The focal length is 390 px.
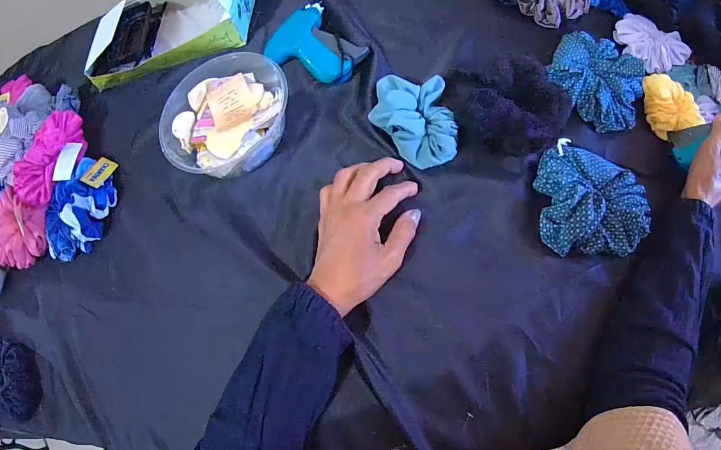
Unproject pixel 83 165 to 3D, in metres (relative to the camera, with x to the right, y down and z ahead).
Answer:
(-0.373, -0.092, 0.425)

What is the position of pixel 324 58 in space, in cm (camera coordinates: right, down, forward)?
(-4.7, -19.5, 43.2)

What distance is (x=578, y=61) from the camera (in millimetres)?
401

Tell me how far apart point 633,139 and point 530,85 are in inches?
6.59

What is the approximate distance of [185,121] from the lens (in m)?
0.415

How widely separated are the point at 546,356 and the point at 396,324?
15.5 cm

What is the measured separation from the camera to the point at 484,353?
0.352 metres

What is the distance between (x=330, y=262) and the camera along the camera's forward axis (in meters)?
0.347

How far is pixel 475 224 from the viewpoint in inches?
15.26

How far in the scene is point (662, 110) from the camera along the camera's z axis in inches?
14.89

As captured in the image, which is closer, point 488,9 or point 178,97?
point 178,97

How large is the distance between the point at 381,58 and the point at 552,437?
470mm

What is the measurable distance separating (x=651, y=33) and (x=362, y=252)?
1.746 feet

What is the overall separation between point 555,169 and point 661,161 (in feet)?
0.564

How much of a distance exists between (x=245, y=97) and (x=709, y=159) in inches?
21.39

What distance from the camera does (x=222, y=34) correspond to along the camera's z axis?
43.9 cm

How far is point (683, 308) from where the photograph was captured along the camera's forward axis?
0.290 m

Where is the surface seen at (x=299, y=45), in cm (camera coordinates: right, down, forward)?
(-8.0, -21.9, 44.1)

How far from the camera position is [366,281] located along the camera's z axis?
1.114 ft
